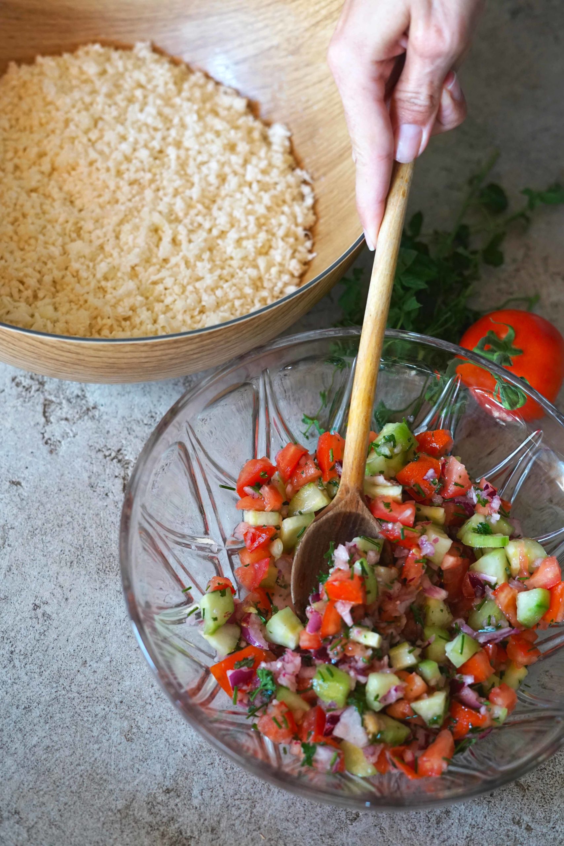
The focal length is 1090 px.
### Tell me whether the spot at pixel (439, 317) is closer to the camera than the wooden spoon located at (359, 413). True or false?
false

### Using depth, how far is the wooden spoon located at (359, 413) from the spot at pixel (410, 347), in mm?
68 mm

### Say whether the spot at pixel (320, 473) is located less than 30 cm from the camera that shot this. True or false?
false

